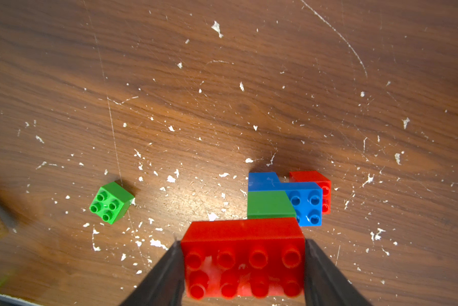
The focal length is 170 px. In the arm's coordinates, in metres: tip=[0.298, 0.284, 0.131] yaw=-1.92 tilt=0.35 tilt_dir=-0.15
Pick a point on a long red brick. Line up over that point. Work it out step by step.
Long red brick: at (242, 267)
Where the gripper would land: (240, 252)
Gap right in the picture ≈ 0.002 m
Gap up in the picture ≈ 0.000 m
Picture right, in the arm's axes = (cos(yaw), sin(yaw)) = (cos(-1.92), sin(-1.92)) = (-0.342, -0.940)
Picture up, in the arm's axes = (-sin(yaw), cos(yaw)) = (0.940, -0.342)
Move = gap right · picture right + gap up · picture up = 0.002 · (-0.342, -0.940) + 0.000 · (0.940, -0.342) = (-0.001, -0.002) m
Goal = tip + move = (0.298, 0.284) + (-0.001, -0.002) = (0.297, 0.282) m
Distance to move = √((-0.001)² + (-0.002)²) = 0.002 m
Already lined up (within 0.02 m)? 0.002 < 0.02, so yes
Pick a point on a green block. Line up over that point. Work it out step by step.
Green block: at (269, 203)
Where the gripper would land: (240, 252)
Gap right in the picture ≈ 0.018 m
Gap up in the picture ≈ 0.014 m
Picture right, in the arm's axes = (cos(yaw), sin(yaw)) = (cos(-1.92), sin(-1.92)) = (-0.342, -0.940)
Picture up, in the arm's axes = (-sin(yaw), cos(yaw)) = (0.940, -0.342)
Move = gap right · picture right + gap up · picture up = 0.018 · (-0.342, -0.940) + 0.014 · (0.940, -0.342) = (0.007, -0.022) m
Goal = tip + move = (0.298, 0.284) + (0.007, -0.022) = (0.305, 0.262) m
Distance to move = √(0.007² + (-0.022)²) = 0.023 m
Already lined up (within 0.02 m)? 0.023 ≥ 0.02, so no
